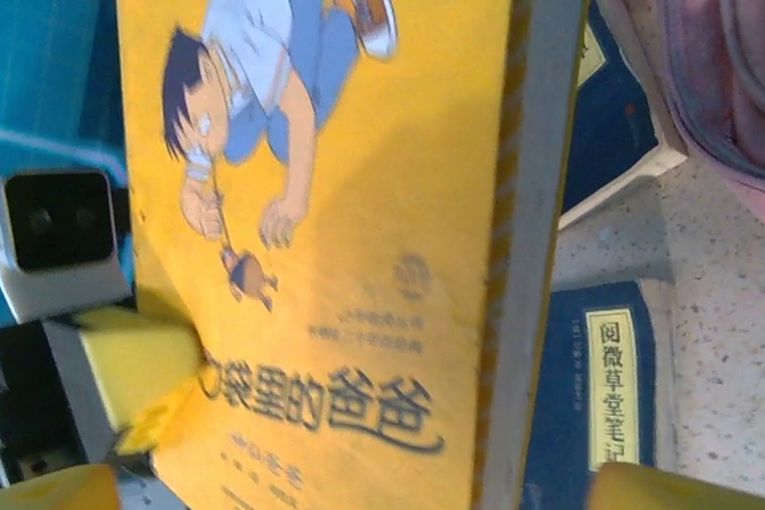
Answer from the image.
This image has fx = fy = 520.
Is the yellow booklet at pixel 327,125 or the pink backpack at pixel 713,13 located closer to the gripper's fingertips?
the yellow booklet
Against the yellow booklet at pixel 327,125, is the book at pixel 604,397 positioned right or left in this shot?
right
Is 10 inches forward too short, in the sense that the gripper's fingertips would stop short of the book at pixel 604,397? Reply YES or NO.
NO
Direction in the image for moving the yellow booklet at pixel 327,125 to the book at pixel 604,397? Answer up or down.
down
